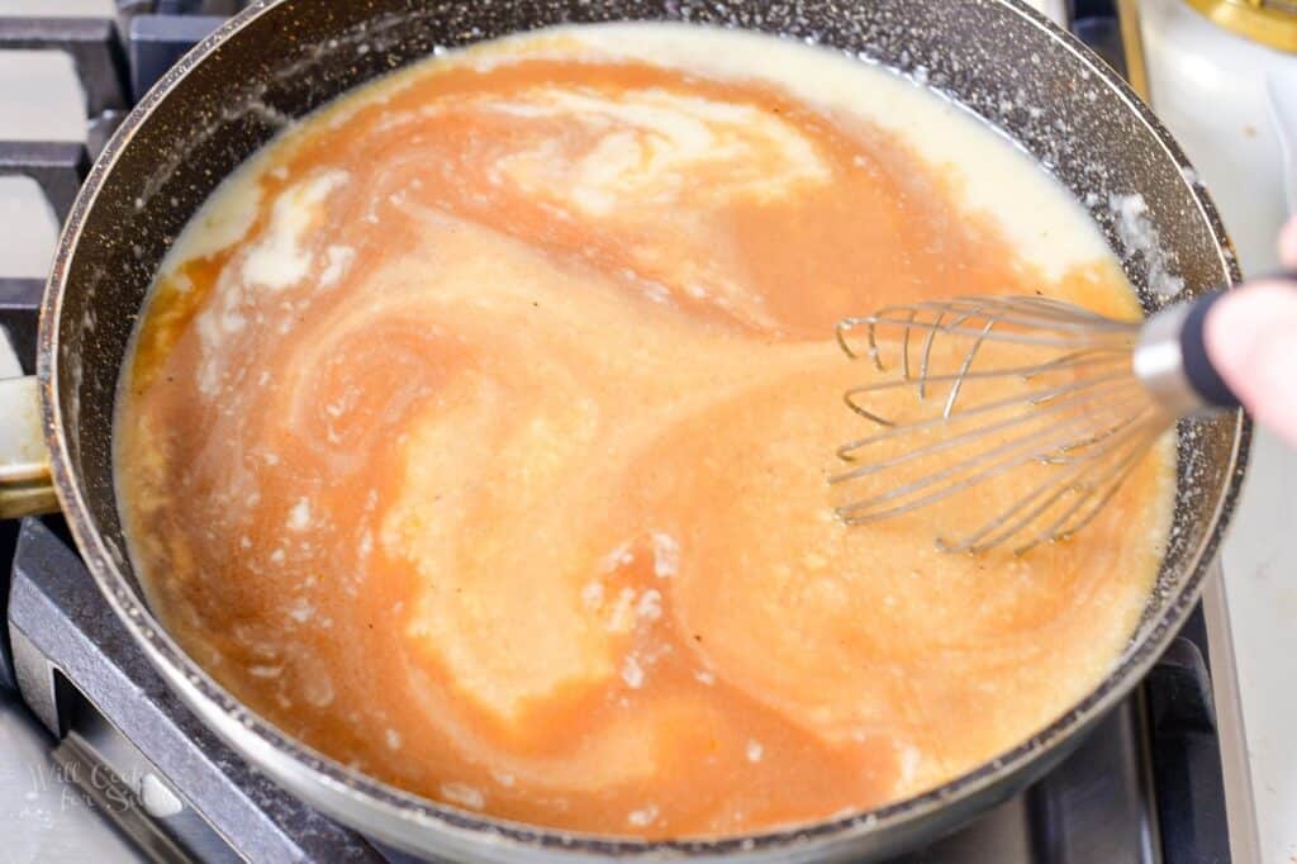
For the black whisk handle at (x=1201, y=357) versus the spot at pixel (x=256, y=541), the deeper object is the spot at pixel (x=256, y=541).
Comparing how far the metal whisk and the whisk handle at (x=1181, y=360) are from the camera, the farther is the metal whisk.
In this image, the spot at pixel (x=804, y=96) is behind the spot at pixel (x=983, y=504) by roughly 10 cm.
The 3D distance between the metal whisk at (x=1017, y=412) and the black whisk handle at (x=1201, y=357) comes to 18 cm.
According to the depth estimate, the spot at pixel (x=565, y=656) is 58 cm from the camera.
